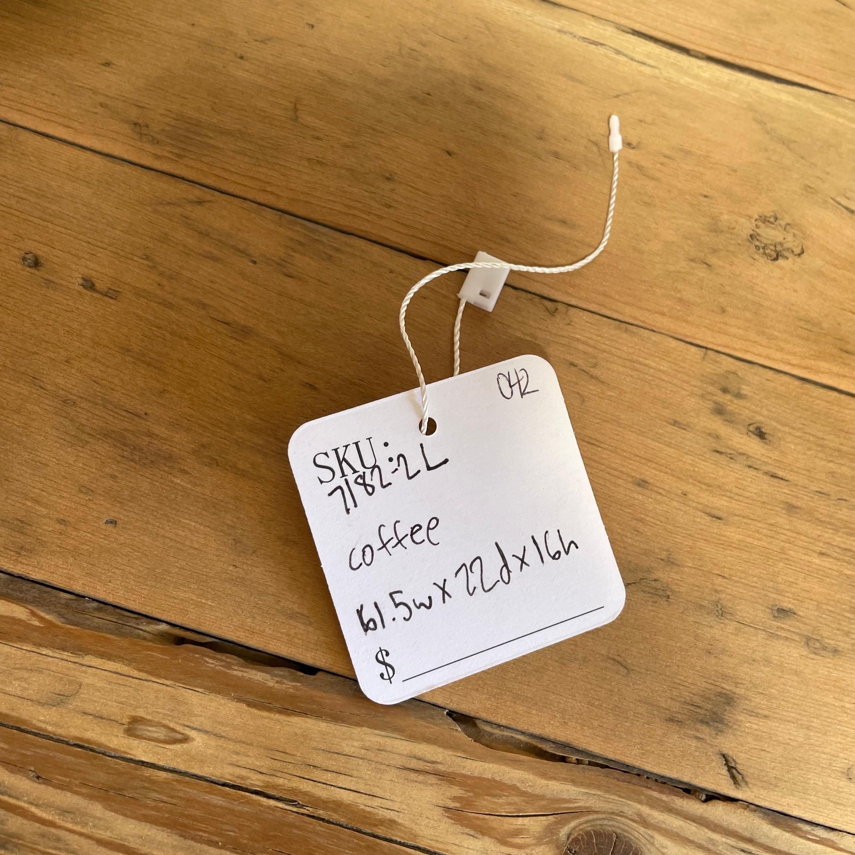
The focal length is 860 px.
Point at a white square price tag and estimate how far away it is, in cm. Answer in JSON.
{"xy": [455, 528], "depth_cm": 15.7}
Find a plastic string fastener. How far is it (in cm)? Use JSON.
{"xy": [492, 285], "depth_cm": 16.6}
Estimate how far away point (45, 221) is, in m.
0.165
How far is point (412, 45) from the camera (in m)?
0.169
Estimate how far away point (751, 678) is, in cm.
16.7
